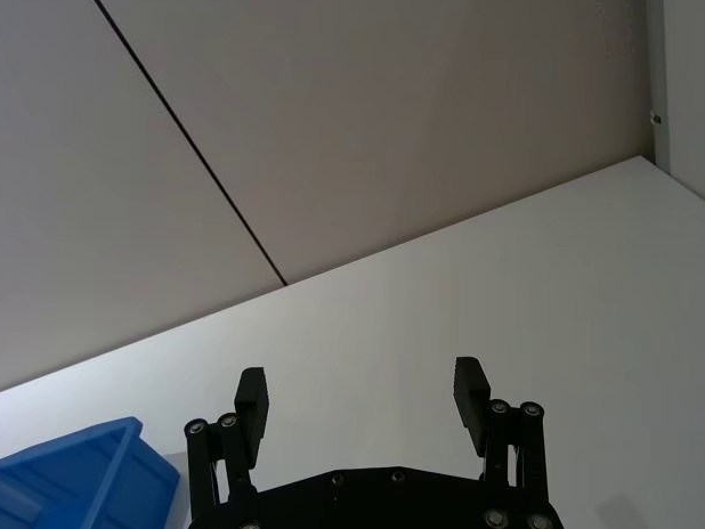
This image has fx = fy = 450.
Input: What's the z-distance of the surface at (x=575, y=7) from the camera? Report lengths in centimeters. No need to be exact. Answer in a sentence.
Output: The surface at (x=575, y=7) lies at roughly 39 cm from the camera.
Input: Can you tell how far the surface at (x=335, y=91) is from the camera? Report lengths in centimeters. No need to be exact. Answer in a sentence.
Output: The surface at (x=335, y=91) has a depth from the camera of 43 cm.
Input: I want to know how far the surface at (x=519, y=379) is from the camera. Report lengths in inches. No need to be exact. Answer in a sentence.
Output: Looking through the camera, the surface at (x=519, y=379) is about 13 in away.
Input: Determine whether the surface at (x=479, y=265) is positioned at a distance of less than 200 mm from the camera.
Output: no
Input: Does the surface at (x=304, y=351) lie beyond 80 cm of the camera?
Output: no
